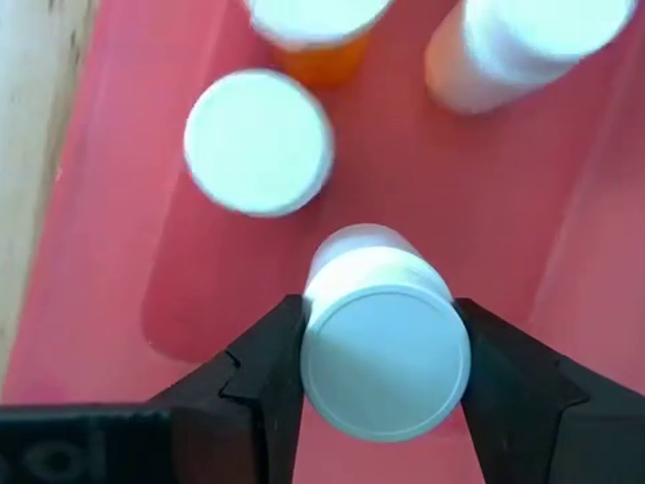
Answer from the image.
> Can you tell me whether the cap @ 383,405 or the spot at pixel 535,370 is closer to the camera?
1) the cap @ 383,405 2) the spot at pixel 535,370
2)
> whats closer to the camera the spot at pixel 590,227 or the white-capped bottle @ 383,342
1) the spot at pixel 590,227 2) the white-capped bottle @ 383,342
2)
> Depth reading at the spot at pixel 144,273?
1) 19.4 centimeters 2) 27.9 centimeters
1)
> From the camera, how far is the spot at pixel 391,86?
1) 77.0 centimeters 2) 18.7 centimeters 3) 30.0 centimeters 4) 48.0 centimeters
2)
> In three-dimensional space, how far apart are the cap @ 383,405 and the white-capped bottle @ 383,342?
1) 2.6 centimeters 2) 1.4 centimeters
2)
